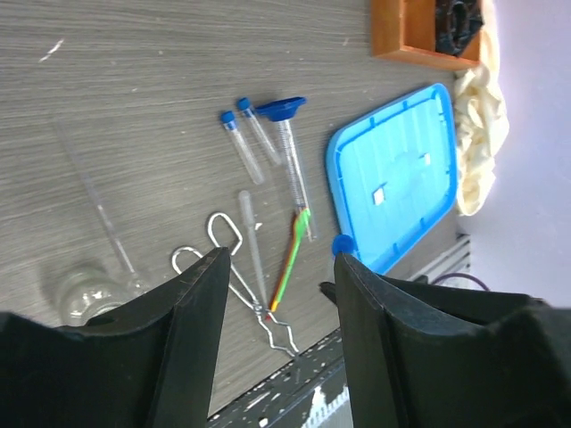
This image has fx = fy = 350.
1. In top-left-origin pixel coordinates, is the y of the blue-capped test tube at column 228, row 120 minus the y of the pipette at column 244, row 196 positive or negative?
Negative
2. Using screen coordinates where y increases downward, is the dy needed to move a cursor from the blue-capped test tube to the pipette positive or negative?
Positive
3. Going to the blue-capped test tube and then back again, does the gripper move leftward first, in the camera's view?
Yes
4. If the pipette were slid right in the camera's view with the gripper held still, would the two get closer?
Yes
